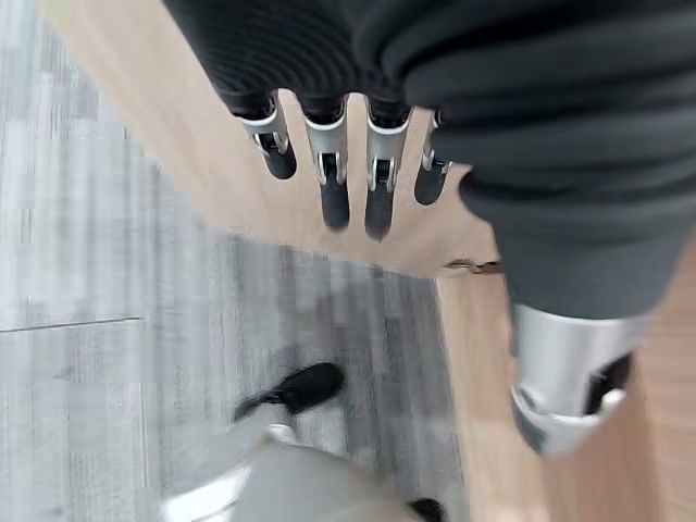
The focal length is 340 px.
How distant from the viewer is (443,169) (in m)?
0.139

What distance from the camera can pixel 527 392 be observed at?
104 millimetres

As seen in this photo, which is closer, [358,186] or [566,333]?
[566,333]

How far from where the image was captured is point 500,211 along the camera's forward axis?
6.4 centimetres

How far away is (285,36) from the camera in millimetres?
65

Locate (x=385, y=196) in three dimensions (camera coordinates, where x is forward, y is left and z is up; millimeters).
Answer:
(179, -16, 44)

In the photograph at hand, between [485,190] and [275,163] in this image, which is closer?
[485,190]

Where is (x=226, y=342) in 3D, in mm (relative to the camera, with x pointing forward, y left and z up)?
(567, 214, -104)

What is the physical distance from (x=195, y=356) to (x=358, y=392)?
27.8 cm

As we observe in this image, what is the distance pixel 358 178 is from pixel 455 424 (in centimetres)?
49.7

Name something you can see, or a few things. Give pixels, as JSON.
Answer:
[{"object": "grey carpet", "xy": [120, 294]}]

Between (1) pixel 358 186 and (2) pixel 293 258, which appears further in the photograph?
(2) pixel 293 258

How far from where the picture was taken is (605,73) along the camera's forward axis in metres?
0.041

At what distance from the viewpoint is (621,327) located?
0.215 feet

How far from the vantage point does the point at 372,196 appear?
0.180 meters

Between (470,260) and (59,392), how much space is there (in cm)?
65.0

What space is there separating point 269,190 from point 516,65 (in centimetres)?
38.2

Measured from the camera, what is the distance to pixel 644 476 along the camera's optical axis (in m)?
0.577
